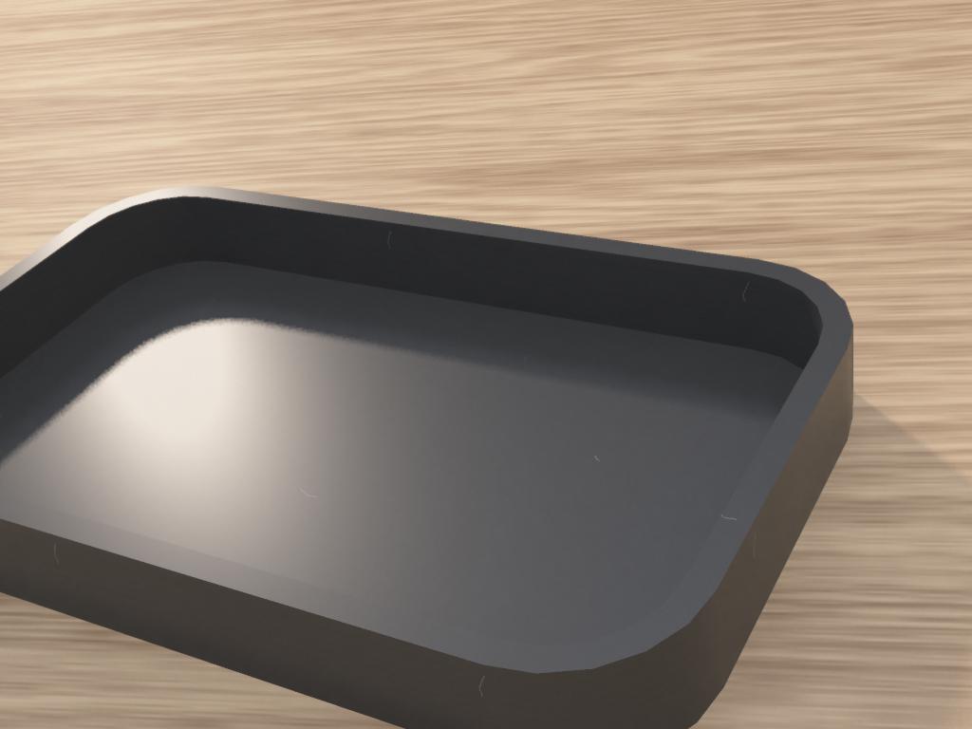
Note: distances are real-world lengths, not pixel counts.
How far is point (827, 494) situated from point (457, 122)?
9.27 inches

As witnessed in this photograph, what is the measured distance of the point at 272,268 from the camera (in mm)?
417

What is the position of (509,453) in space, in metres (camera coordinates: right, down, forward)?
(0.005, 0.021, 0.328)

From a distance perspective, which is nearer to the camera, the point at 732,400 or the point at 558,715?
the point at 558,715

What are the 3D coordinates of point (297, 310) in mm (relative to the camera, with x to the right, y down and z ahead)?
(-53, -15, 396)

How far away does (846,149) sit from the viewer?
43.6cm

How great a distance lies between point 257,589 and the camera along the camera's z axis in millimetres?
268

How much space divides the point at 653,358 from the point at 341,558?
9.7 cm

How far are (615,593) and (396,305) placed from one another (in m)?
0.13

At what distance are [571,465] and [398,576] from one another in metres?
0.05

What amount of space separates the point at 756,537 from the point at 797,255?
0.463ft

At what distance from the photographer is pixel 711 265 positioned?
341mm

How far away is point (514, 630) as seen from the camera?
28.0cm

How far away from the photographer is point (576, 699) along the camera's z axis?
0.797 ft

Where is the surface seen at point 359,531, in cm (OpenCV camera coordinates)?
(-2.8, 3.7, 31.3)

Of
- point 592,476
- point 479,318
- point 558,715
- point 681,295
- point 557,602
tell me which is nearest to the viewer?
point 558,715

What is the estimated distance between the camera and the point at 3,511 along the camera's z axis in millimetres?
300

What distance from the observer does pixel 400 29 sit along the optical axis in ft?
1.90

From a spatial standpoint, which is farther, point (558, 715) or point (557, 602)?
point (557, 602)

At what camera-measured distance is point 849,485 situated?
30.6 centimetres

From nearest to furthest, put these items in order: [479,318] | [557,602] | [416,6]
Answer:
[557,602], [479,318], [416,6]
